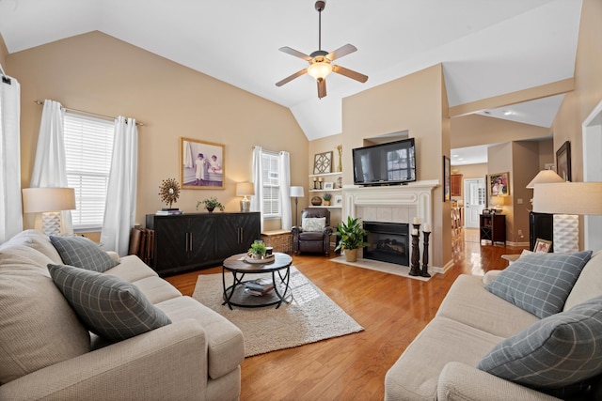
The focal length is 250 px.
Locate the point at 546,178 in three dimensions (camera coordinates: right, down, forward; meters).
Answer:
(3.23, -0.29, 3.36)

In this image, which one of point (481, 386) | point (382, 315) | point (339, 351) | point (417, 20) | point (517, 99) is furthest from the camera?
point (517, 99)

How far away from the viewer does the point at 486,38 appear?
11.4ft

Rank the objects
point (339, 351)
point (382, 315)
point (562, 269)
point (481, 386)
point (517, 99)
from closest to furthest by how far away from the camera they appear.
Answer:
point (481, 386), point (562, 269), point (339, 351), point (382, 315), point (517, 99)

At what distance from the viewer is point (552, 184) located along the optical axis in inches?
79.5

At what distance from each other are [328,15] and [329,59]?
913 mm

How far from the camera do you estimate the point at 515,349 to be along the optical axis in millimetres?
812

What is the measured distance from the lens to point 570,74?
346 cm

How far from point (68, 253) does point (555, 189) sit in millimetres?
3901

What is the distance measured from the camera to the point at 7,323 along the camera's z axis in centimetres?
83

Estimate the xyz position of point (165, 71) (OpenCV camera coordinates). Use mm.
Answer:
(-2261, -2143, 4230)

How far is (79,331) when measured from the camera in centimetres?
107

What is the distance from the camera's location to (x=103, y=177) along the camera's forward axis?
370cm

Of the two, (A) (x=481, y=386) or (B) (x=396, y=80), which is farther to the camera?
(B) (x=396, y=80)

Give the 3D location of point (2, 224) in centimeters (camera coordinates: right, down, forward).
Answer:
(-274, 22, 234)

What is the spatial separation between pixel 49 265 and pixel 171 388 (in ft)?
2.54

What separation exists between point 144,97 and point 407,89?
430cm

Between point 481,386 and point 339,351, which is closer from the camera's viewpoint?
point 481,386

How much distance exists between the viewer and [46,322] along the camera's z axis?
0.93 metres

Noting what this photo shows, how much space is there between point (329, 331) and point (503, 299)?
4.32ft

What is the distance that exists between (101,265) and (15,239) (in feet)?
1.97

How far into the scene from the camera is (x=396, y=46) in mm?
3793

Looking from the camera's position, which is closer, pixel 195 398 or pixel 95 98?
pixel 195 398
